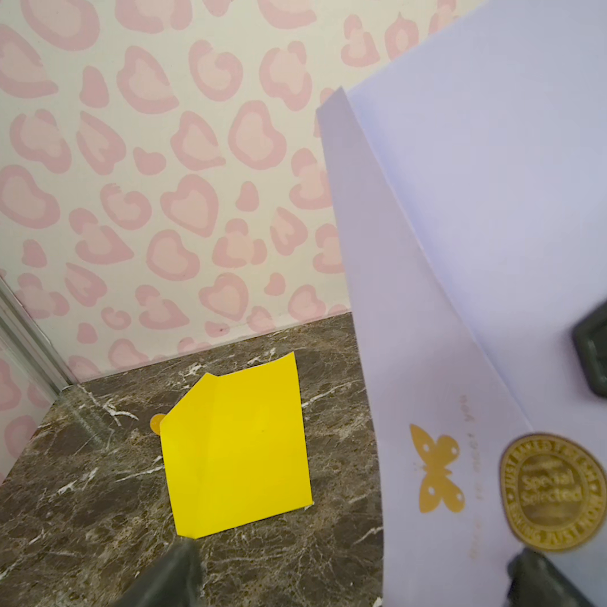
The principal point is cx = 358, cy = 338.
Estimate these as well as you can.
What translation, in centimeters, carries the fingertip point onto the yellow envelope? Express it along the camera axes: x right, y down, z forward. -13.7, 4.7, 34.6
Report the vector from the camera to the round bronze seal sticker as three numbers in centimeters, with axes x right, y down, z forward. 4.1, 2.9, 7.6
